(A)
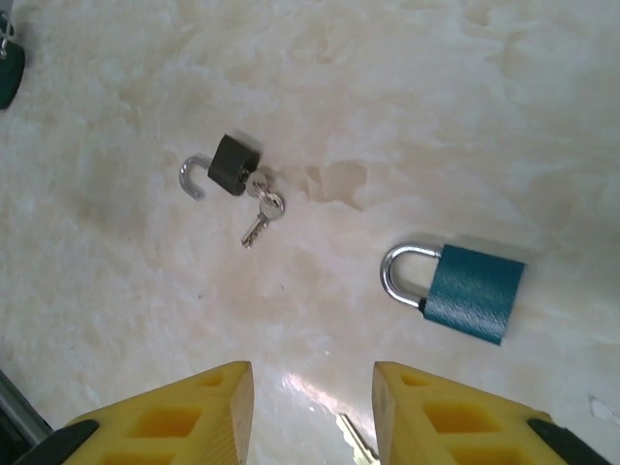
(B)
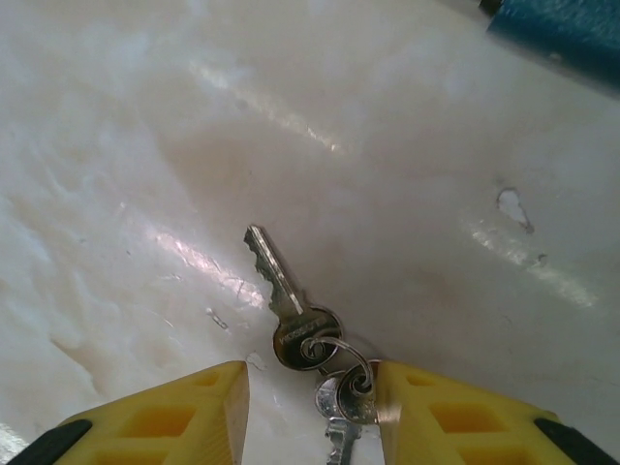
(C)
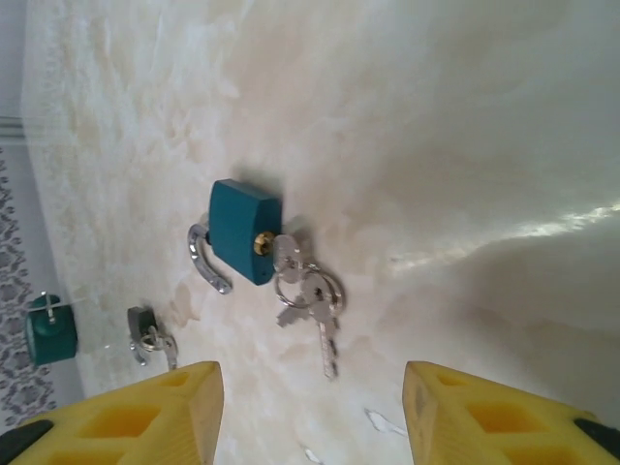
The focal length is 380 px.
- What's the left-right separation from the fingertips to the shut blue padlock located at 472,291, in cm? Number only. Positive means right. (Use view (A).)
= +7
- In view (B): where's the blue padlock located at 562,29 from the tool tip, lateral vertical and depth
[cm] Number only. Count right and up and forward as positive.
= (+5, +8, +1)
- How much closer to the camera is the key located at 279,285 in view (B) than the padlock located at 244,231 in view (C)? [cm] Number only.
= 4
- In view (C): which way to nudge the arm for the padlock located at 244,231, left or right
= left
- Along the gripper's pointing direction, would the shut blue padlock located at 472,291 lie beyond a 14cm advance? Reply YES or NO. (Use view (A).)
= NO
